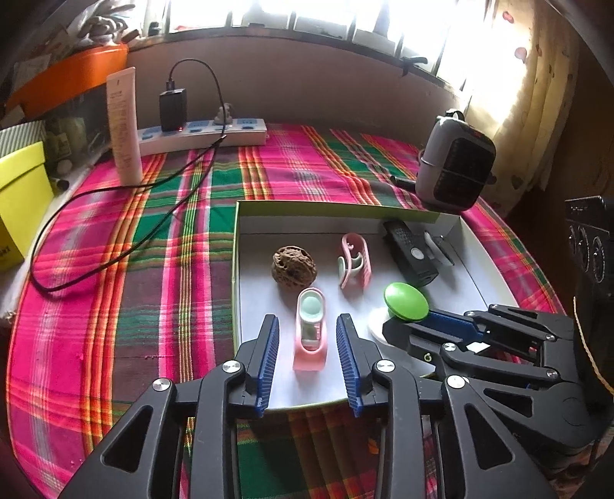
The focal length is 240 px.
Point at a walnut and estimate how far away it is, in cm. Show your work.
Location: (292, 269)
Edges: (271, 267), (316, 267)
Span in the image = 316 − 271 = 45 px
True span ≈ 3.0 cm
Depth = focal length × true span / span in the image = 240 × 3.0 / 45 = 16.0 cm
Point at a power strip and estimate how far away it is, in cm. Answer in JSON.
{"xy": [246, 130], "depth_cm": 31.1}
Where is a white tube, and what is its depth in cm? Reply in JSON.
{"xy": [120, 141], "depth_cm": 17.8}
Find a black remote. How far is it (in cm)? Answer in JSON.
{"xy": [408, 247], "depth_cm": 19.2}
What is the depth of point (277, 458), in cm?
9.6
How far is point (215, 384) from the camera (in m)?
0.068
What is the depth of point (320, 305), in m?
0.140
